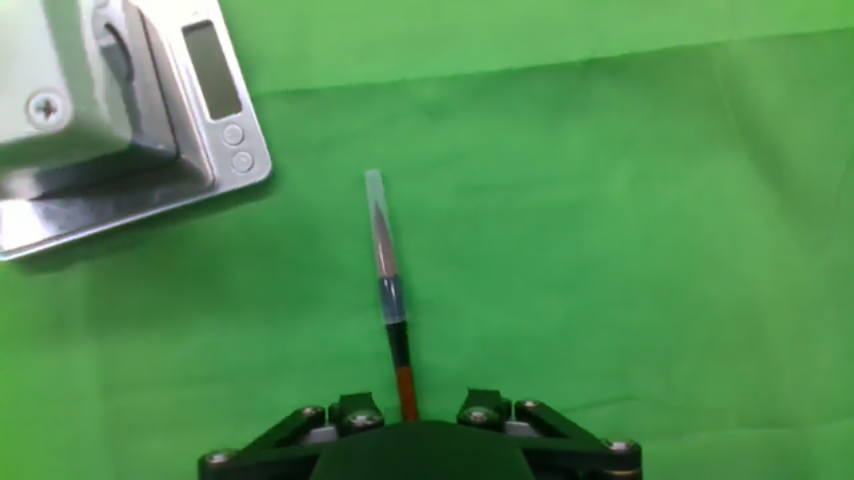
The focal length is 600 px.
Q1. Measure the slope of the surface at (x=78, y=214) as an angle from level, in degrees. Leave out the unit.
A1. 8

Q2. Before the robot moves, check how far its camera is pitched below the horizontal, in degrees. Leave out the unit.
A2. 89

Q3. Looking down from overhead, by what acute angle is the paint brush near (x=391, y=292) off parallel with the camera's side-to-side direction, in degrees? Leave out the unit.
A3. 80

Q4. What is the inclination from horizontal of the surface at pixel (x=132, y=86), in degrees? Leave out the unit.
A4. 90

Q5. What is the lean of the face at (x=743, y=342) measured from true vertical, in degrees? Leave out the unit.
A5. 90

